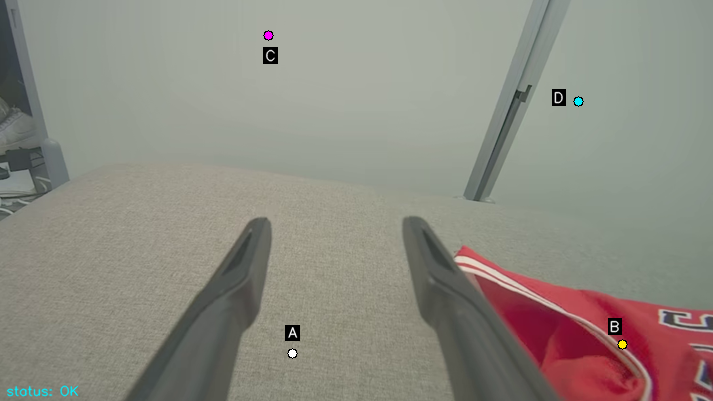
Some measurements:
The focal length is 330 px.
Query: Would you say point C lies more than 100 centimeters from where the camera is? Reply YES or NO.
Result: NO.
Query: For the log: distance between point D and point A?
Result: About 77.1 centimeters.
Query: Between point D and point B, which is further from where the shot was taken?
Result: Point D.
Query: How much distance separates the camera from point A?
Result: About 20.9 centimeters.
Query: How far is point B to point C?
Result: About 67.9 centimeters.
